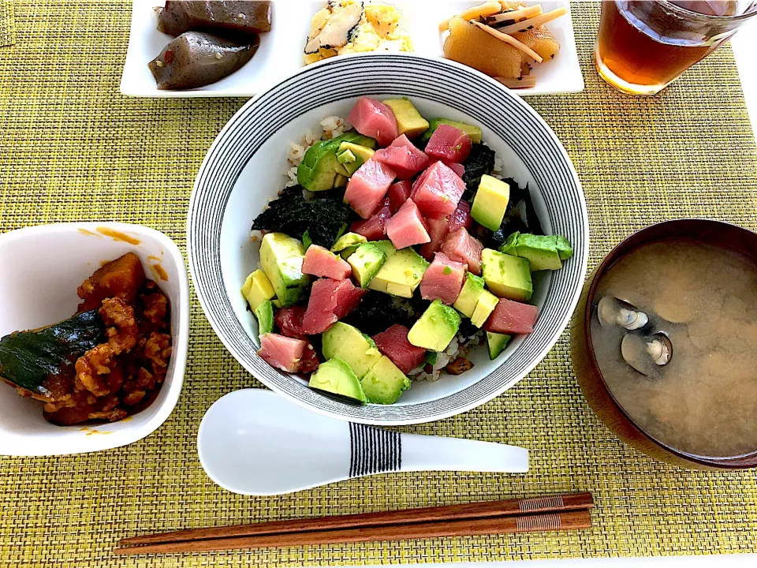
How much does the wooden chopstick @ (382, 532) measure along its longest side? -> 218 mm
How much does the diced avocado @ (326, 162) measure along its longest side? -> 37 mm
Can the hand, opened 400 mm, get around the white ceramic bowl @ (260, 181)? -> Yes
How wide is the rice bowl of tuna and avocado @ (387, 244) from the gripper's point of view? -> 177 mm
